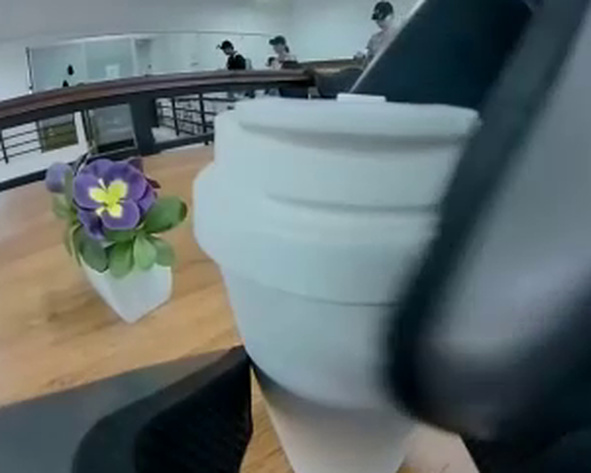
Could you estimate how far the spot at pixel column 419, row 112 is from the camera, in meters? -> 0.030
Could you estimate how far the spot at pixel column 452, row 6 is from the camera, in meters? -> 0.089
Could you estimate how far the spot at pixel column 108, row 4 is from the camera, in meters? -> 3.698
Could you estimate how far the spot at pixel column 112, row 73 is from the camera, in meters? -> 4.496
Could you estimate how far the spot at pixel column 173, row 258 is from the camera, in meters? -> 0.245
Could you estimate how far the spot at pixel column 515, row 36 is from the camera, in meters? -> 0.083
